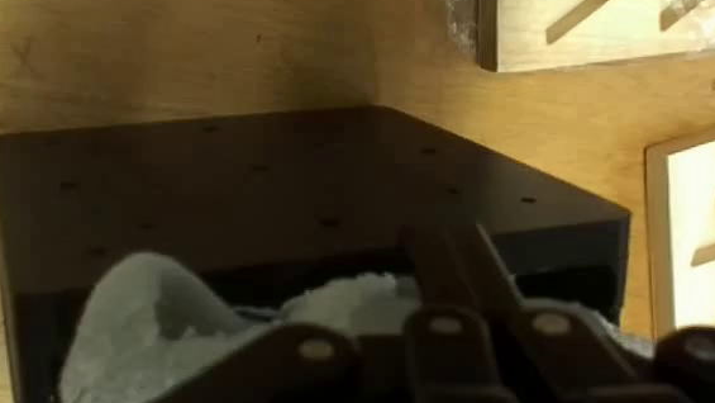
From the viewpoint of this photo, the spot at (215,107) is 30.5 cm away.
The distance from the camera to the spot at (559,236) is 20.3 cm.
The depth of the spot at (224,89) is 30.5 cm.
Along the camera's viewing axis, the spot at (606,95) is 36.7 cm out.
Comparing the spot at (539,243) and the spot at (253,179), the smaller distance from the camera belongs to the spot at (539,243).
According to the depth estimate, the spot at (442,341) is 12.5 cm from the camera.
